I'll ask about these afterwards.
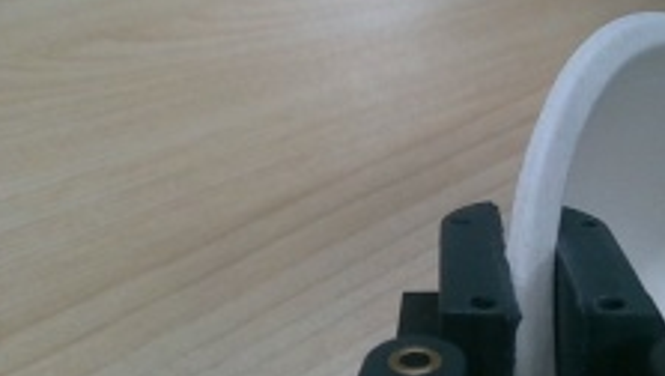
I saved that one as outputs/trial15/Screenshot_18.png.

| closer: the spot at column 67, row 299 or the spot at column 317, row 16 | spot at column 67, row 299 |
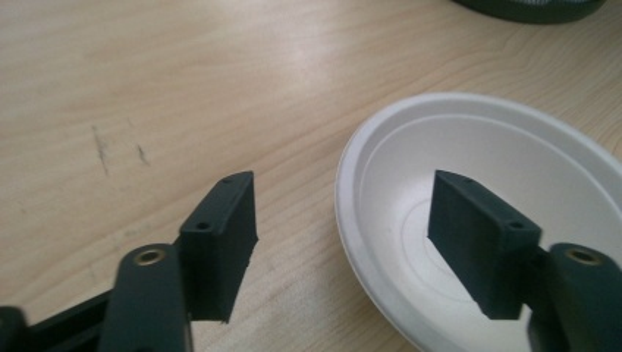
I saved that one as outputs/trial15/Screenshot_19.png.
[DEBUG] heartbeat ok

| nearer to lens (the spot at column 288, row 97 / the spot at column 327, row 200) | spot at column 327, row 200 |
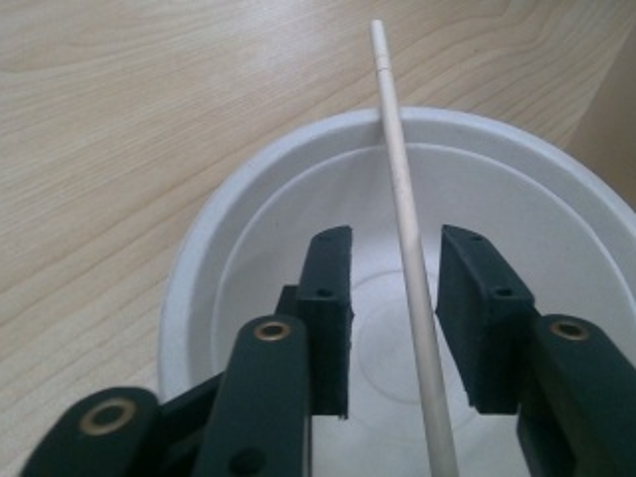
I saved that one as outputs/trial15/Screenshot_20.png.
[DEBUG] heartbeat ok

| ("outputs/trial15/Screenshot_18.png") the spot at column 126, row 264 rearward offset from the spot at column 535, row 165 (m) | 0.11 |
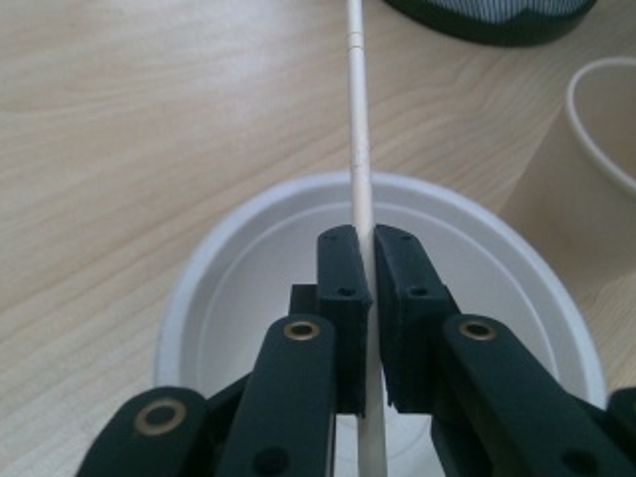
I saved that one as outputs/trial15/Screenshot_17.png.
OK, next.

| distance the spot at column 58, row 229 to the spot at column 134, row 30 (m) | 0.14 |
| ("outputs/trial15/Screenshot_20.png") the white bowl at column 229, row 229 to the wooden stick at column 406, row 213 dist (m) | 0.05 |
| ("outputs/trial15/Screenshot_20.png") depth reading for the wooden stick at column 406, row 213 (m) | 0.09 |
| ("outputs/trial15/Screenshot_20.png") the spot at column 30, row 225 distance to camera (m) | 0.17 |
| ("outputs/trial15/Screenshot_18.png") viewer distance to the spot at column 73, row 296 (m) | 0.20 |
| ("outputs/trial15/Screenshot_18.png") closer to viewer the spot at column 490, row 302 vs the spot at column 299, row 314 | spot at column 490, row 302 |
